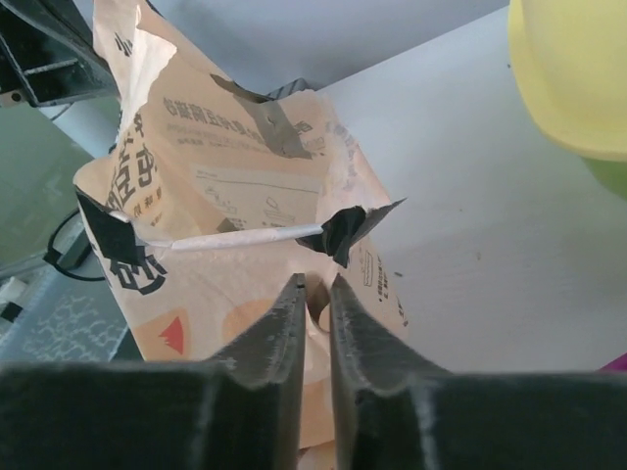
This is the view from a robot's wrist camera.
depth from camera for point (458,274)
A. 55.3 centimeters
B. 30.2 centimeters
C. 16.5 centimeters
B.
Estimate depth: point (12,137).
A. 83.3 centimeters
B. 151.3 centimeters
B.
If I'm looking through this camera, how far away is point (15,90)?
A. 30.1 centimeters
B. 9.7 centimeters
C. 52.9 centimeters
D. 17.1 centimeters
A.
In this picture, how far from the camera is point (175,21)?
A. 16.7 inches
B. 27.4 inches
B.
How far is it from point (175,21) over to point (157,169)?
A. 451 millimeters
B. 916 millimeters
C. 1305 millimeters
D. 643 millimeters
D.
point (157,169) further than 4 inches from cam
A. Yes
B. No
A.
